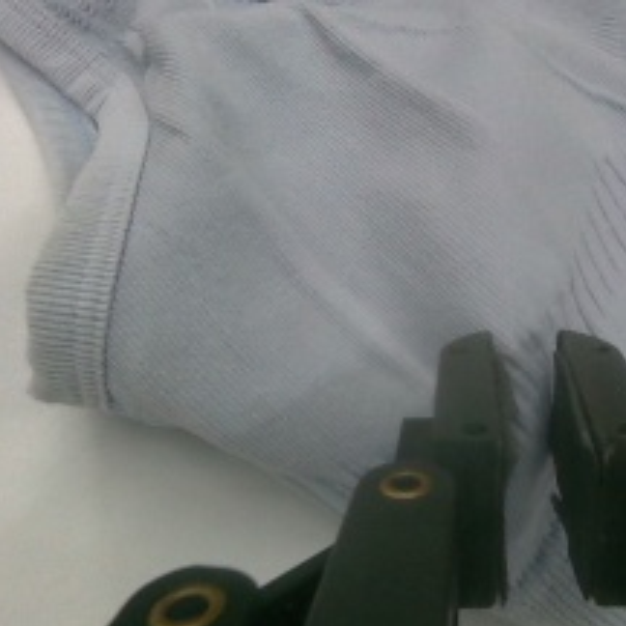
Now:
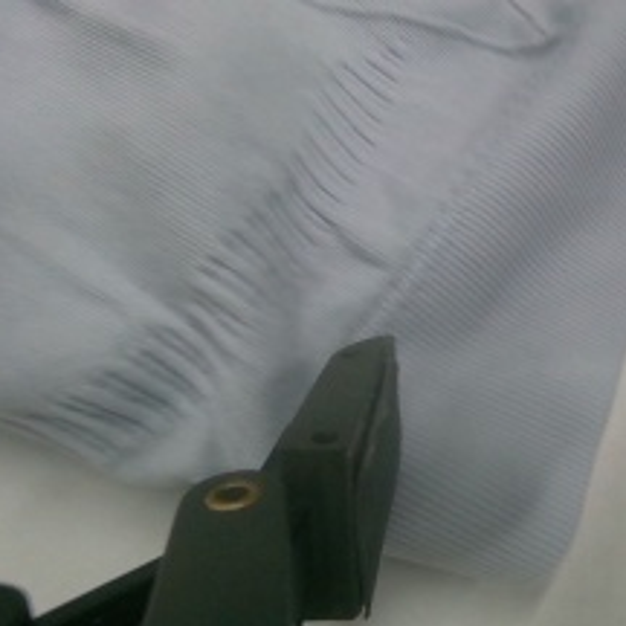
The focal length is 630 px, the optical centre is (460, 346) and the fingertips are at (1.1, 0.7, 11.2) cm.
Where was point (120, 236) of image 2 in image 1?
[404, 307]
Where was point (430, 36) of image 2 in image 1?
out of view
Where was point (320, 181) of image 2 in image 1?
[588, 283]
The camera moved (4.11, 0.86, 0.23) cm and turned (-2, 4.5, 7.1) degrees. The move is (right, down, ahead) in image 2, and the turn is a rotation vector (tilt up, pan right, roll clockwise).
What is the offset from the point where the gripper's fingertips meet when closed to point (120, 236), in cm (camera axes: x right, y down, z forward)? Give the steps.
Match in image 1: (404, 307)
Lens distortion: small
Corrected for the turn = (404, 307) rotated by (2, -4.5, -7.1) degrees = (348, 295)
Disparity in x = 348 - 120 = 228 px
Pixels from centre = 348 - 460 = -112 px
Depth = (focal length * move right - pixels from centre * move ahead) / disparity = (630 * 4.11 - (-112) * 0.23) / 228 = (2589.3 - (-25.76)) / 228 = 2615.06 / 228 = 11.5 cm
Right of the camera = (x - centre x) * depth / focal length = (120 - 460) * 11.5 / 630 = -6.2 cm
Down from the camera = (y - centre y) * depth / focal length = (236 - 346) * 11.5 / 630 = -2.0 cm
From the fingertips = (right, down, depth) - fingertips = (-6.2, -2.0, 11.5) - (1.1, 0.7, 11.2) = (-7.3, -2.7, 0.3) cm
Would the fingertips close on that exact spot? no
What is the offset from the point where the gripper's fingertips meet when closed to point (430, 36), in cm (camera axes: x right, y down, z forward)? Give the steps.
Match in image 1: out of view, so can't triangulate
Estimated depth: about 16.4 cm
Right of the camera = (x - centre x) * depth / focal length = (430 - 460) * 16.4 / 630 = -0.8 cm
Down from the camera = (y - centre y) * depth / focal length = (36 - 346) * 16.4 / 630 = -8.1 cm
From the fingertips = (right, down, depth) - fingertips = (-0.8, -8.1, 16.4) - (1.1, 0.7, 11.2) = (-1.9, -8.8, 5.2) cm
Would the fingertips close on that exact spot? no
